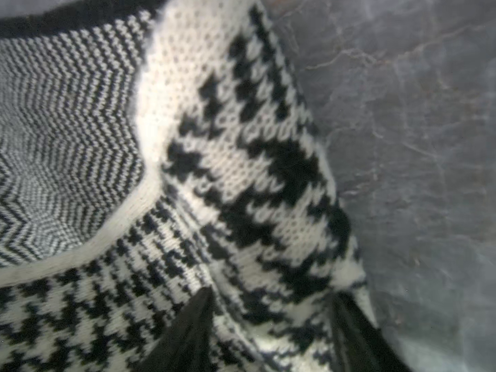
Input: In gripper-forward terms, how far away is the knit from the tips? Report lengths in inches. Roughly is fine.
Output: 3 inches
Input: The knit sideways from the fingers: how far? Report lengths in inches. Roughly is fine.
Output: left by 4 inches
